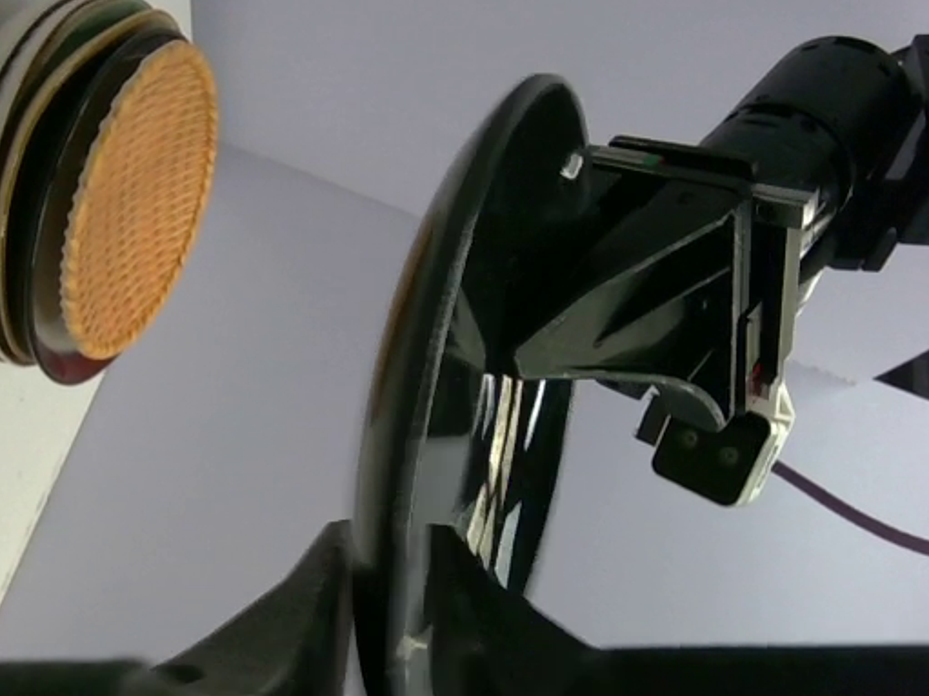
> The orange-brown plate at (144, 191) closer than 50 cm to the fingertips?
Yes
